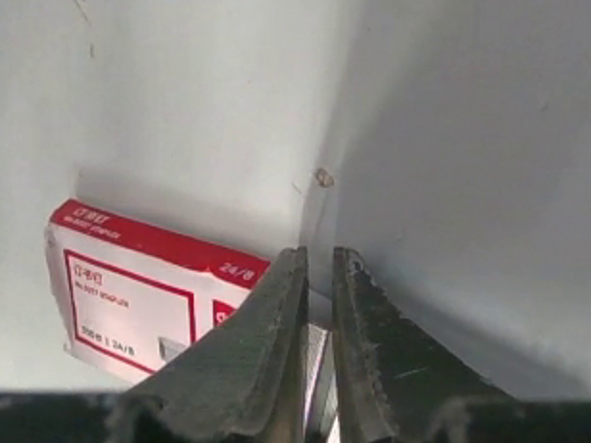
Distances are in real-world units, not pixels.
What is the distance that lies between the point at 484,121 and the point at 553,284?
0.030m

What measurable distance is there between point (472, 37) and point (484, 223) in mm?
33

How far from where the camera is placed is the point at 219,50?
0.150 m

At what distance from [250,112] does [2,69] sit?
0.263 feet

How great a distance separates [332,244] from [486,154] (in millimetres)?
40

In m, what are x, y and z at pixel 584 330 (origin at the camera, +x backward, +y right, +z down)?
(-0.127, 0.049, 0.018)

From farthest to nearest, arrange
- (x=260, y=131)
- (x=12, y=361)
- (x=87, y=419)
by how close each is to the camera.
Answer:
(x=12, y=361), (x=260, y=131), (x=87, y=419)

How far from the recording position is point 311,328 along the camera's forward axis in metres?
0.159

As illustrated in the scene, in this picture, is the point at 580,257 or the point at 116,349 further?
the point at 116,349

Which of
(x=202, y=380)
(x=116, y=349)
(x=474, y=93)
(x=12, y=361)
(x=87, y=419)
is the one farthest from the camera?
(x=12, y=361)

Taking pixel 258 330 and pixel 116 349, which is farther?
pixel 116 349

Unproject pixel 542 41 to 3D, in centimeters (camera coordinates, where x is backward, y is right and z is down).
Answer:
(-11.3, 3.8, -2.8)

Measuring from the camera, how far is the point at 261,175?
15.6cm

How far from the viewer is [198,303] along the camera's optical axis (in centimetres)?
16.7

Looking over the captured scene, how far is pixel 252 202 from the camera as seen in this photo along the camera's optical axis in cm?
16.0

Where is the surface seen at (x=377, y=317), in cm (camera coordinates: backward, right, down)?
(-10.4, 1.1, 1.3)

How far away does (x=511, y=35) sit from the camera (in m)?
0.115

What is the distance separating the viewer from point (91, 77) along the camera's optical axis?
175 millimetres

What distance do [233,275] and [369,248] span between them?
0.103 feet

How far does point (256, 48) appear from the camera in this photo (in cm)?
14.5

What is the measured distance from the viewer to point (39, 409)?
1.39 inches

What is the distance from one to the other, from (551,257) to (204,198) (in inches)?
3.04

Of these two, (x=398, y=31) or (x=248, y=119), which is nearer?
(x=398, y=31)
